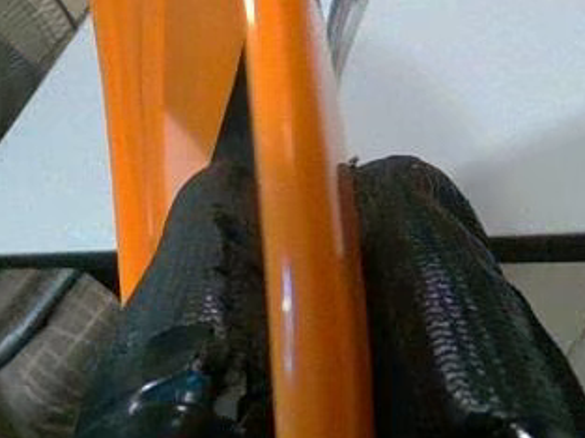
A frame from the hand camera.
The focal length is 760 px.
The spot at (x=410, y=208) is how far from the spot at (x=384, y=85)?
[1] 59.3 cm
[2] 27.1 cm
2
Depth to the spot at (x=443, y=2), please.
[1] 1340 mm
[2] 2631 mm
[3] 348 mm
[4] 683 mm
3
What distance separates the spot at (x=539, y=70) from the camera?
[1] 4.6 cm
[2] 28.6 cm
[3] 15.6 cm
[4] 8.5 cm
2
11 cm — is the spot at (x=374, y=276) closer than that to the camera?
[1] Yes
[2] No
1
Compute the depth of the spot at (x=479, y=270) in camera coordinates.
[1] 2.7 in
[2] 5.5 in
1
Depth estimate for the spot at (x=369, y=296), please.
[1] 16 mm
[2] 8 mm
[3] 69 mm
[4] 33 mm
3
